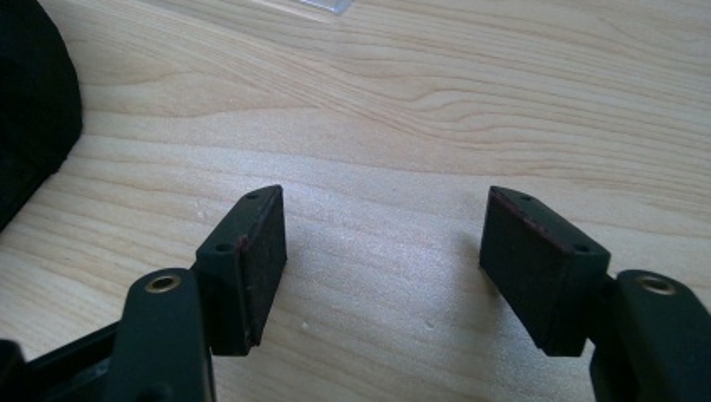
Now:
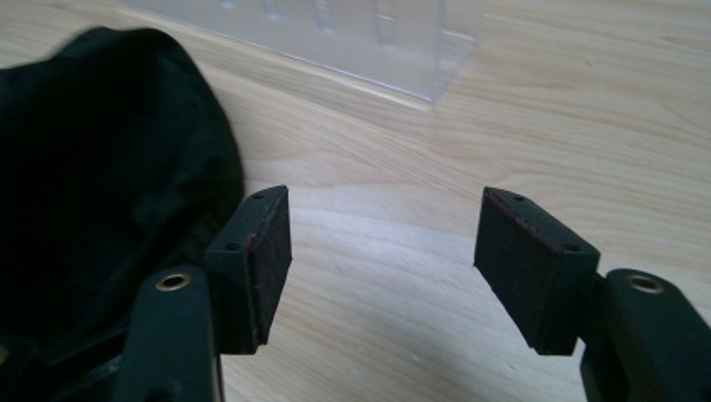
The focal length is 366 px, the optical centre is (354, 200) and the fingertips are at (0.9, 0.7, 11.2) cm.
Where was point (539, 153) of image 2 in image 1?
[463, 68]
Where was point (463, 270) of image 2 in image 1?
[371, 208]
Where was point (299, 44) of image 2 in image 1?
out of view
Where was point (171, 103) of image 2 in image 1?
out of view
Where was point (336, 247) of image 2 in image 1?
[202, 189]
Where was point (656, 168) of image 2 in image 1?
[592, 82]
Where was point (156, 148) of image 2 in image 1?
out of view
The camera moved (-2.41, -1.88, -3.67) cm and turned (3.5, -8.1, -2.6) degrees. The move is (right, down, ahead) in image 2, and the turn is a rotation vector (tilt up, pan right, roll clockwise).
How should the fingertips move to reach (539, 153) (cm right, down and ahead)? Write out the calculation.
Match in image 1: (463, 68)
Lens distortion: small
Without the rotation = (463, 68) rotated by (-3.5, 8.1, 2.6) degrees = (525, 93)
Disparity in y = 93 − 153 = -60 px
Pixels from centre = 93 − 200 = -107 px
Depth = (focal length × move down − pixels from centre × move ahead) ÷ disparity = (366 × (-1.88) − (-107) × (-3.67)) ÷ (-60) = (-688.08 − 392.69) ÷ (-60) = -1080.77 ÷ (-60) = 18.0 cm
Right of the camera = (x − centre x) × depth ÷ focal length = (539 − 354) × 18.0 ÷ 366 = 9.1 cm
Down from the camera = (y − centre y) × depth ÷ focal length = (153 − 200) × 18.0 ÷ 366 = -2.3 cm
Offset = (right, down, depth) − fingertips = (9.1, -2.3, 18.0) − (0.9, 0.7, 11.2) = (8.2, -3.0, 6.8) cm
Between the fingers? no
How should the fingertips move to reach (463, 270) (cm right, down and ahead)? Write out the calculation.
Match in image 1: (371, 208)
Lens distortion: small
Without the rotation = (371, 208) rotated by (-3.5, 8.1, 2.6) degrees = (423, 233)
Disparity in x = 423 − 463 = -40 px
Pixels from centre = 423 − 354 = 69 px
Depth = (focal length × move right − pixels from centre × move ahead) ÷ disparity = (366 × (-2.41) − 69 × (-3.67)) ÷ (-40) = (-882.06 − (-253.23)) ÷ (-40) = -628.83 ÷ (-40) = 15.7 cm
Right of the camera = (x − centre x) × depth ÷ focal length = (463 − 354) × 15.7 ÷ 366 = 4.7 cm
Down from the camera = (y − centre y) × depth ÷ focal length = (270 − 200) × 15.7 ÷ 366 = 3.0 cm
Offset = (right, down, depth) − fingertips = (4.7, 3.0, 15.7) − (0.9, 0.7, 11.2) = (3.8, 2.3, 4.5) cm
Between the fingers? no
